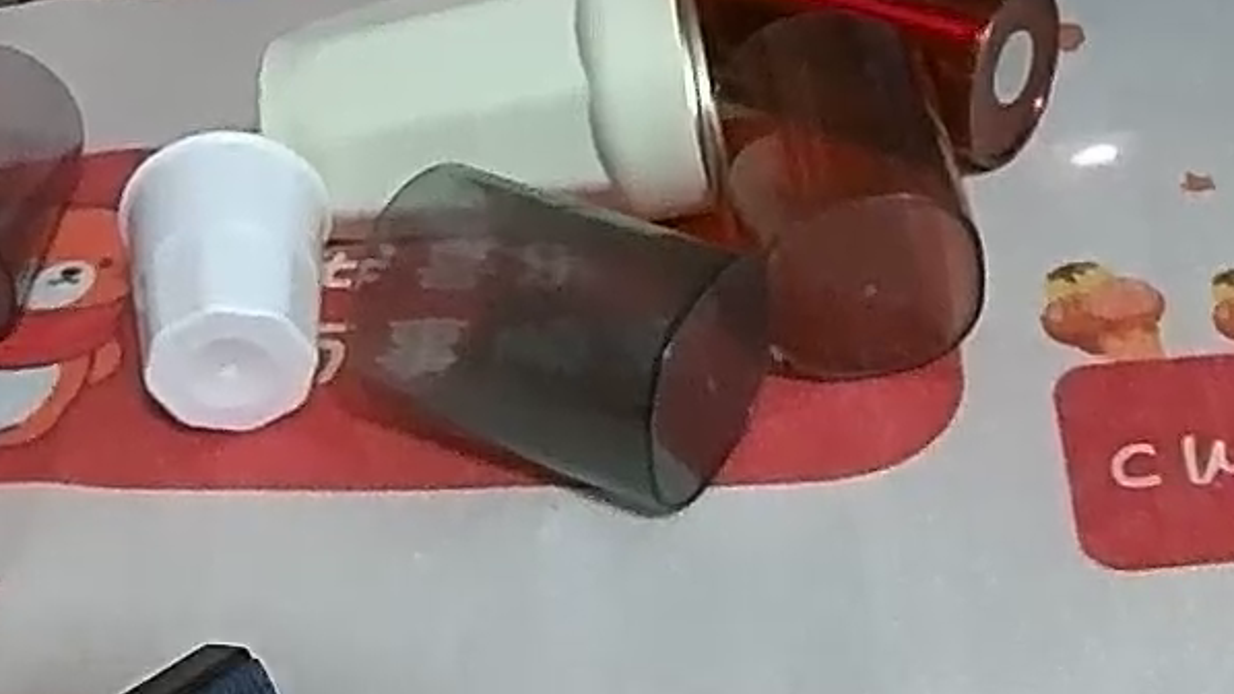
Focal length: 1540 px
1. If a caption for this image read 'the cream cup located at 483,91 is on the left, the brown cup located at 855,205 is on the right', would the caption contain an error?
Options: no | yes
no
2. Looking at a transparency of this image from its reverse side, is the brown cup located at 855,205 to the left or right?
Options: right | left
left
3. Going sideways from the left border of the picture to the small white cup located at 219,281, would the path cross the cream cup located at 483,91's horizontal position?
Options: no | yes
no
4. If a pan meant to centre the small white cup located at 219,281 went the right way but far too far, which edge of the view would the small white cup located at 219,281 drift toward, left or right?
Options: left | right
right
